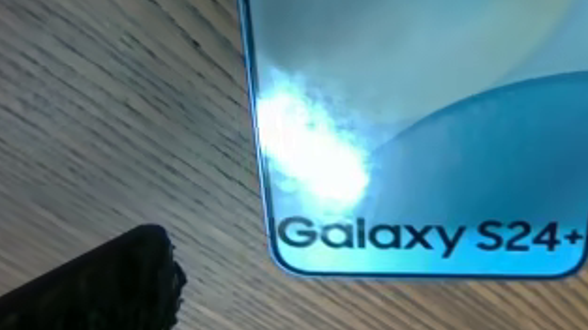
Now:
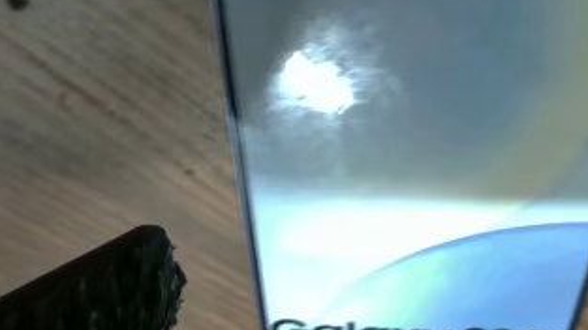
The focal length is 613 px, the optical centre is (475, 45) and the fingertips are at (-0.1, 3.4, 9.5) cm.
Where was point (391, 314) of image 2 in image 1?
[401, 206]
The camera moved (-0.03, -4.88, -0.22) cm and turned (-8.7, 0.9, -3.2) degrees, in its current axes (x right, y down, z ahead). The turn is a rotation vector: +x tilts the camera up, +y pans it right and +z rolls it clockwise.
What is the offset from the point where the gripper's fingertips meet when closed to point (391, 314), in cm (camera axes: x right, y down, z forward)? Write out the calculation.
In image 1: (401, 206)
Lens distortion: small
With the camera's turn undone = (401, 206) rotated by (8.7, -0.9, 3.2) degrees = (387, 105)
Shift in y = 105 - 314 = -209 px
Pixels from centre = 105 - 45 = 60 px
Depth = (focal length * move down - pixels from centre * move ahead) / shift = (613 * (-4.88) - 60 * (-0.22)) / (-209) = (-2991.44 - (-13.2)) / (-209) = -2978.24 / (-209) = 14.2 cm
Right of the camera = (x - centre x) * depth / focal length = (391 - 475) * 14.2 / 613 = -1.9 cm
Down from the camera = (y - centre y) * depth / focal length = (314 - 45) * 14.2 / 613 = 6.2 cm
Offset = (right, down, depth) - fingertips = (-1.9, 6.2, 14.2) - (-0.1, 3.4, 9.5) = (-1.8, 2.8, 4.7) cm
Between the fingers? no
